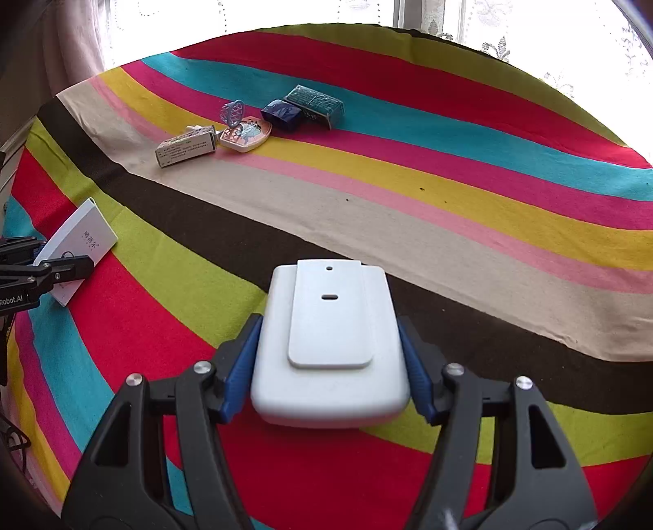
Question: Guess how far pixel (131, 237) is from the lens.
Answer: 16.7 cm.

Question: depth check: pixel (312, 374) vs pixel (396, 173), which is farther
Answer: Pixel (396, 173).

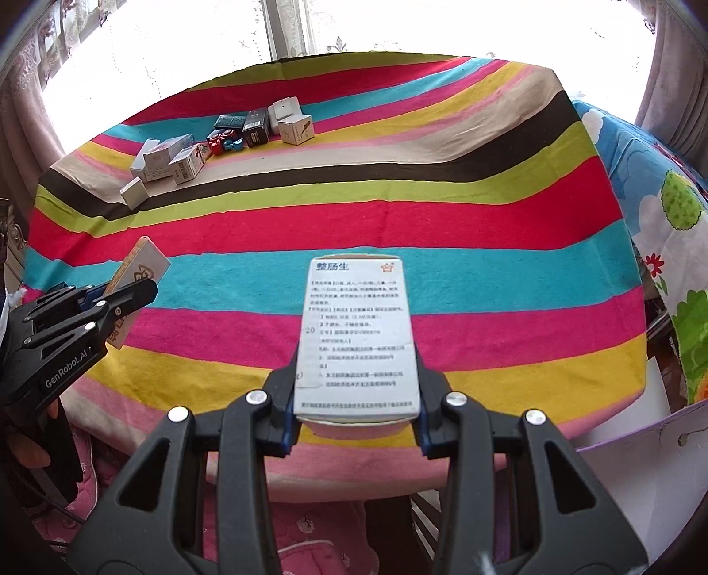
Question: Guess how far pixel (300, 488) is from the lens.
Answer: 11.7 cm.

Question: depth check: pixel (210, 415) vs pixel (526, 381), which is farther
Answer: Pixel (526, 381).

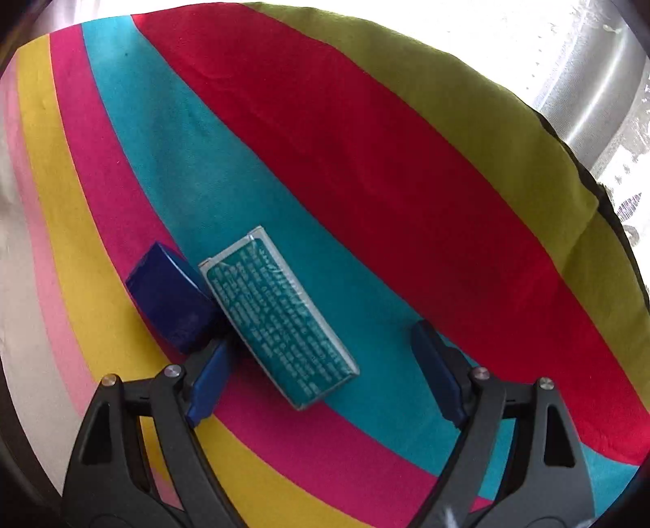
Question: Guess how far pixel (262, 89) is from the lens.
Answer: 12.2 cm.

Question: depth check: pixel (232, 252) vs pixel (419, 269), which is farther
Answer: Pixel (419, 269).

